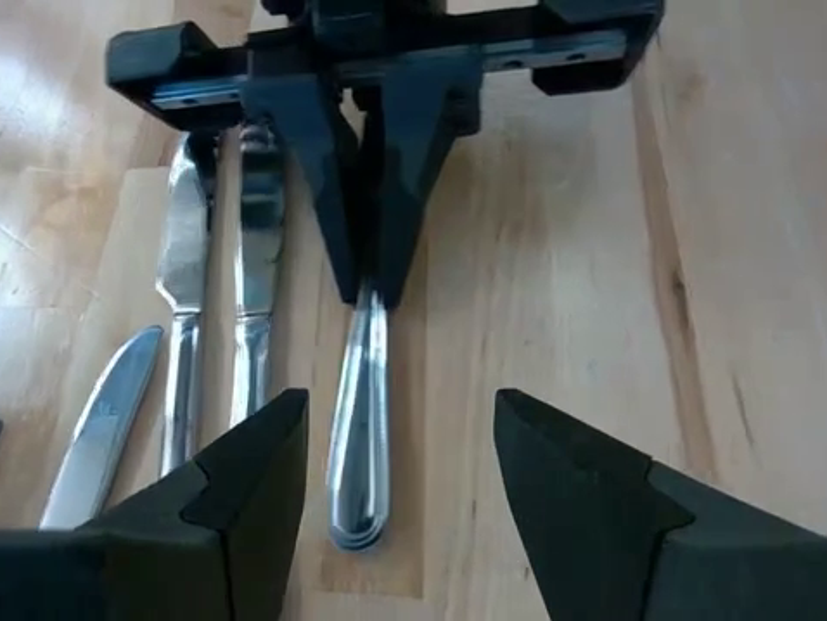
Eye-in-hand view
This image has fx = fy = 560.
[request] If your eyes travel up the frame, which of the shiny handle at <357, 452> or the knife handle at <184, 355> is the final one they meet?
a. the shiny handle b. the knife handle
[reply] b. the knife handle
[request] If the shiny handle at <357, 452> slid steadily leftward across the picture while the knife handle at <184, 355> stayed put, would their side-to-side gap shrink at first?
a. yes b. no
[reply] a. yes
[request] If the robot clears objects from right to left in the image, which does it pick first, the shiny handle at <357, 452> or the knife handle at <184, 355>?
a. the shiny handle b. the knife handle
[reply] a. the shiny handle
